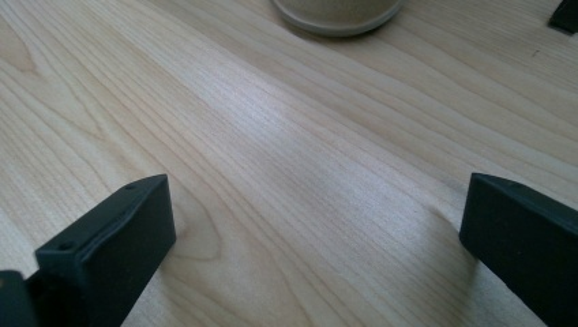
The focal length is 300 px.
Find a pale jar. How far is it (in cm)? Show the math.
Location: (336, 17)
Endpoints: (282, 18), (390, 18)
Size in the image = 390 - 282 = 108 px
Physical size ~ 4.6 cm
Distance from the camera = focal length * physical size / size in the image = 300 * 4.6 / 108 = 12.8 cm
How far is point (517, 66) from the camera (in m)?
0.121
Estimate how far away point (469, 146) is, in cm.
10.3
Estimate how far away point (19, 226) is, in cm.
8.9
